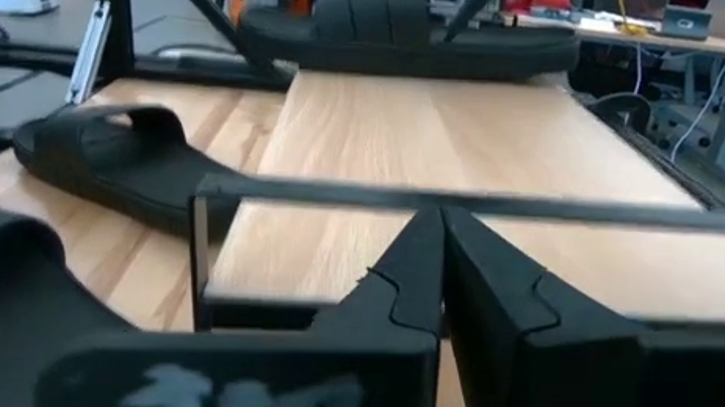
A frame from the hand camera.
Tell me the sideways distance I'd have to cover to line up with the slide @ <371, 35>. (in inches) left by 0.9 inches
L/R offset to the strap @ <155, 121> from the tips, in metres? left by 0.236 metres
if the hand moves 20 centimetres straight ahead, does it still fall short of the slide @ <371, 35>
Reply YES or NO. YES
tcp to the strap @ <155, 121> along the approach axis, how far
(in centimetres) around 36.0 centimetres
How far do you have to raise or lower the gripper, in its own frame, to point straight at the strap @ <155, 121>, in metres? down by 0.098 metres
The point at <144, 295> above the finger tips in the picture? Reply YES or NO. NO
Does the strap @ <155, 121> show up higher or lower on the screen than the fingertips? higher
